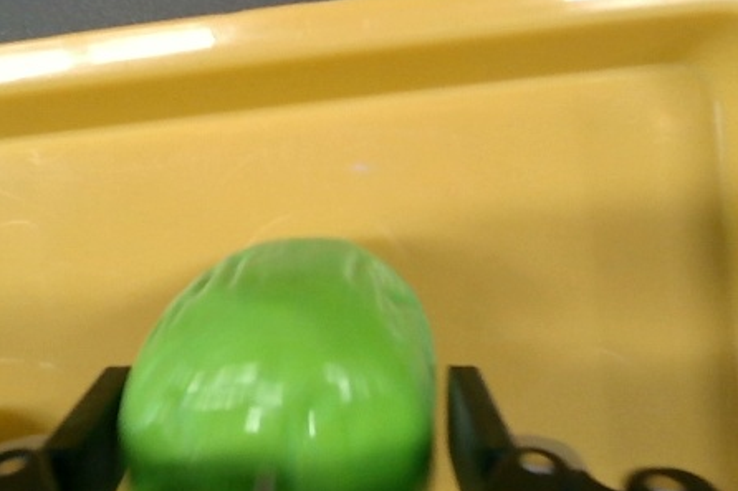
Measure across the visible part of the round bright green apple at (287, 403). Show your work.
Real size ~ 6.2 cm
Endpoints: (123, 403), (432, 403)
Apparent size = 432 - 123 = 309 px
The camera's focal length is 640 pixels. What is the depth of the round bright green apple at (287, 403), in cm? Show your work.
Depth = focal length * real size / apparent size = 640 * 6.2 / 309 = 12.8 cm
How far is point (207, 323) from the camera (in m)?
0.128
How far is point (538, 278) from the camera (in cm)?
18.9
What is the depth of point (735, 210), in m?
0.182
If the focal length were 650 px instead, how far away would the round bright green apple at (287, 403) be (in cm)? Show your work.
Depth = focal length * real size / apparent size = 650 * 6.2 / 309 = 13.0 cm
